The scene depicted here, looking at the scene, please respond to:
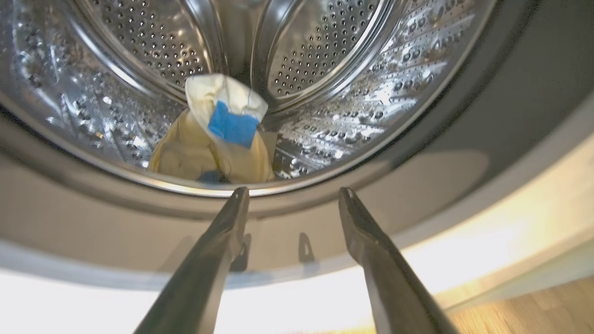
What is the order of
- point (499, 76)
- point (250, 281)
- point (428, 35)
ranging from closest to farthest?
point (499, 76) < point (250, 281) < point (428, 35)

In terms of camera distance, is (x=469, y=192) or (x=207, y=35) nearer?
(x=469, y=192)

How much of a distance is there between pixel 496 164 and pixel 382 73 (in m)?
0.298

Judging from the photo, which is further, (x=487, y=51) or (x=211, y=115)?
(x=211, y=115)

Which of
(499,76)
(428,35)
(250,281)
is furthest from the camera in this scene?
(428,35)

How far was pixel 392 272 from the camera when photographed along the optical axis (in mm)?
63

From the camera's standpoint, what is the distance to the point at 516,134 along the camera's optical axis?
0.108 meters

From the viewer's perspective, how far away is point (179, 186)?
20.8 cm

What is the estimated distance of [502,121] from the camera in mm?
116

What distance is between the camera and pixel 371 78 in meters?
0.385

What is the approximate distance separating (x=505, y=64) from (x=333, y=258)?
152 millimetres

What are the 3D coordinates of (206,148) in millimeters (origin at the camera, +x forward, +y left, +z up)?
(304, 121, 24)

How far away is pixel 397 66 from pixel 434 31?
0.215 ft

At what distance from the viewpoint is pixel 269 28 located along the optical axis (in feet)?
1.311

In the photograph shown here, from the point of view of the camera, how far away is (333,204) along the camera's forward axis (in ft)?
0.626

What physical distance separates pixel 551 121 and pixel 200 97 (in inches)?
12.84

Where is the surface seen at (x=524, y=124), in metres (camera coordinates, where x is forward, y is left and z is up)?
(0.105, -0.108, 0.020)

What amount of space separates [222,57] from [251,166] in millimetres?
237

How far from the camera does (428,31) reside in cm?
29.7

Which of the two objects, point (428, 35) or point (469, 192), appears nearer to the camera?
point (469, 192)

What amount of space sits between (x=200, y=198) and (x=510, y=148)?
0.221m

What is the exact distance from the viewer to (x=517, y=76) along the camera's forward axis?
0.366ft

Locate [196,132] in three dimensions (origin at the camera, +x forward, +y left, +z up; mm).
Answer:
(309, 137, 47)
